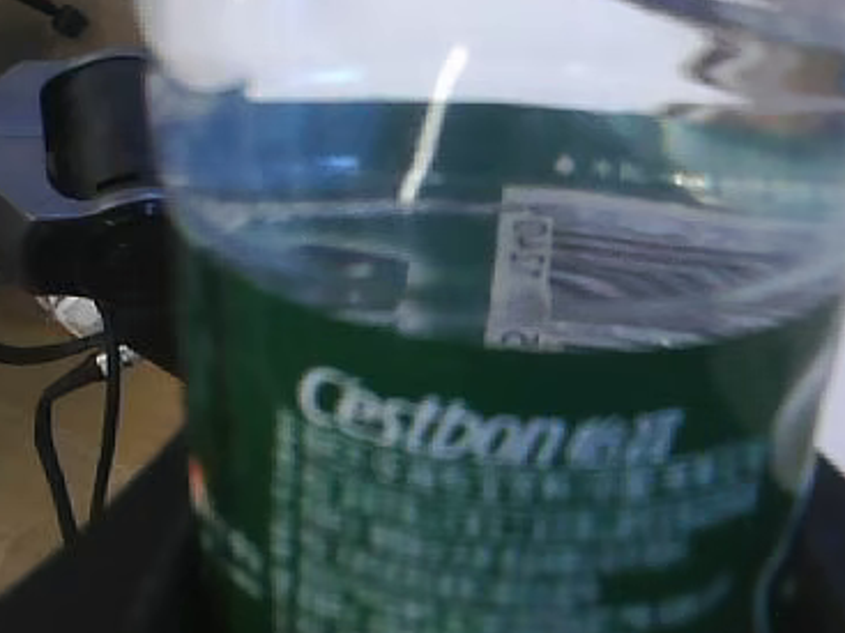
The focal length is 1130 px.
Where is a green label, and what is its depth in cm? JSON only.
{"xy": [491, 560], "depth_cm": 6.6}
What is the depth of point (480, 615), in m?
0.067
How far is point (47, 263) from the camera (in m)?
0.431
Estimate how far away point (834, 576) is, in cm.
8.1
